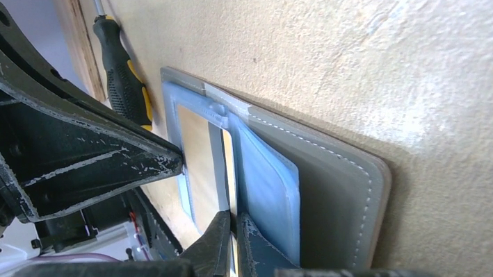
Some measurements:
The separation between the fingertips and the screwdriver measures 143 mm.
